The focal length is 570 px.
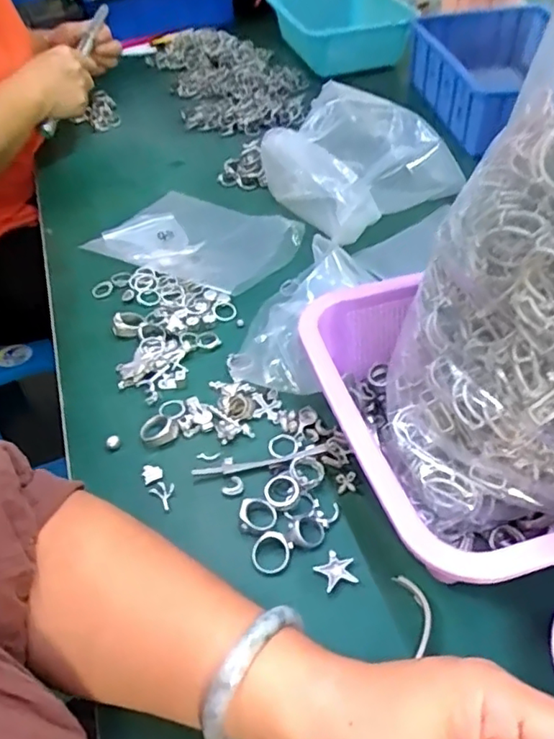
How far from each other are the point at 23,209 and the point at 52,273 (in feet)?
0.929

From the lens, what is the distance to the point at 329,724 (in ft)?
0.713

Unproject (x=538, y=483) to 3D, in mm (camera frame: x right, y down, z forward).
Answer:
(136, 59, 298)

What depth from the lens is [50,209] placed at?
2.583 feet

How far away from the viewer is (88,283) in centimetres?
56.5

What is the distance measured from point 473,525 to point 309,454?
124 millimetres

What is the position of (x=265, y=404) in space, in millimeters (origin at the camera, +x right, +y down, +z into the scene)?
(-9, 27, 440)

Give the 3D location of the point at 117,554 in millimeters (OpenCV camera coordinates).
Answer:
(-82, 96, 292)

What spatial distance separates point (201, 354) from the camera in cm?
48.8

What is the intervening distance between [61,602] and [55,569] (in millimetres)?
17

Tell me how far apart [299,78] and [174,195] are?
39.9 centimetres

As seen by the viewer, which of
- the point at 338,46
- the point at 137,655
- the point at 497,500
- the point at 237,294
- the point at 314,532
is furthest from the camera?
the point at 338,46

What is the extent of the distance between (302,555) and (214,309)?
9.97 inches

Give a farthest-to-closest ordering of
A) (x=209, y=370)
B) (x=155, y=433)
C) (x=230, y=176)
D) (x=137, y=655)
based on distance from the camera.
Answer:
(x=230, y=176) → (x=209, y=370) → (x=155, y=433) → (x=137, y=655)

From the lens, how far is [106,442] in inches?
16.48

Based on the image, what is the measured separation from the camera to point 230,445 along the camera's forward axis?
0.417m

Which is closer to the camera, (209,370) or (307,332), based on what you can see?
(307,332)

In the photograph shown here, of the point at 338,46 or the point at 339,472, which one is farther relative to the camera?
the point at 338,46

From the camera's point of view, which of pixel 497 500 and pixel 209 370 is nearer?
pixel 497 500

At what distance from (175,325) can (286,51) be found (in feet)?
2.276

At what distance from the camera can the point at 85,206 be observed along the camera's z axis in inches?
30.61

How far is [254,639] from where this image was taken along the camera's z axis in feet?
0.821

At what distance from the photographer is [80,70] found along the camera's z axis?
27.79 inches
